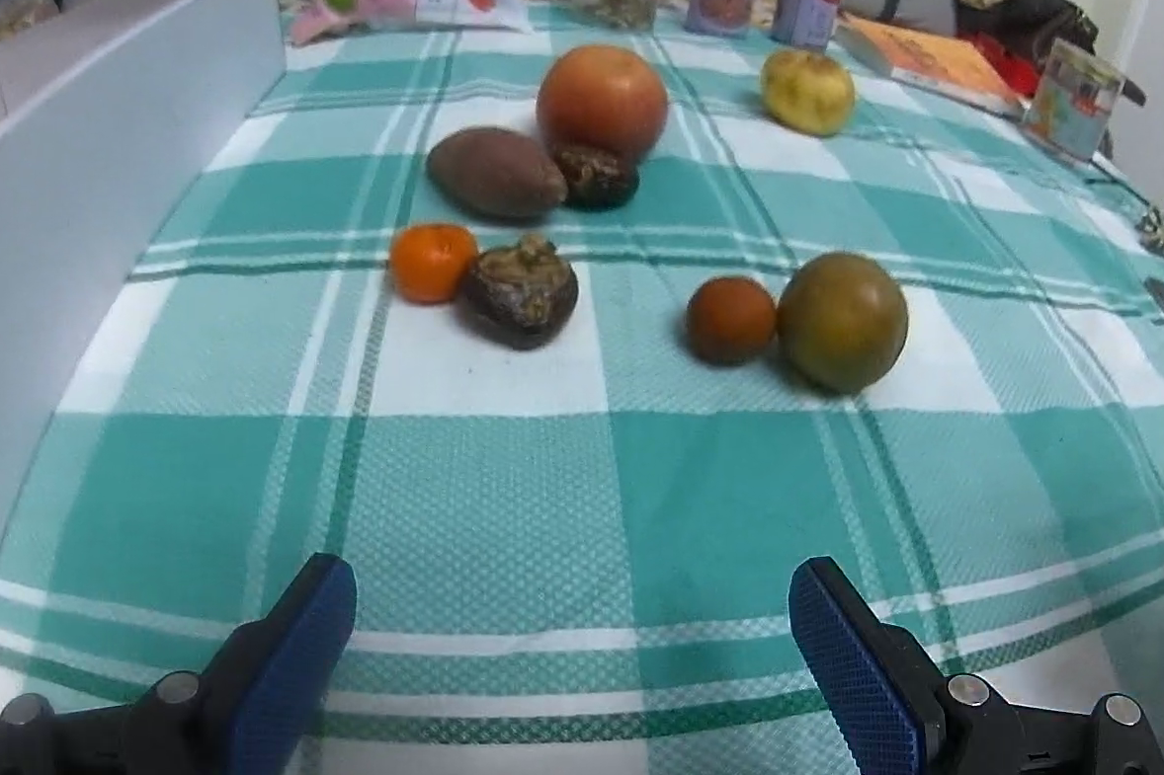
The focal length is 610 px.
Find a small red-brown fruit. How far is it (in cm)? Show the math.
Location: (730, 321)
Edge pixels: (684, 320), (776, 320)
Span in the image = 776 − 684 = 92 px
Physical span ≈ 3.2 cm
Depth = focal length × physical span ÷ span in the image = 610 × 3.2 ÷ 92 = 21.2 cm
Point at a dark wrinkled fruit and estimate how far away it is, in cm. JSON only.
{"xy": [520, 293], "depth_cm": 19.9}
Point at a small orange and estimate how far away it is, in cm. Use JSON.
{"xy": [431, 259], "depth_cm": 21.0}
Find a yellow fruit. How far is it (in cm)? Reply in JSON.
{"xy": [806, 91], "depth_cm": 33.7}
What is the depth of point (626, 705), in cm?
13.3
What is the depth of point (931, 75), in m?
0.494
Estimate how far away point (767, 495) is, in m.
0.175
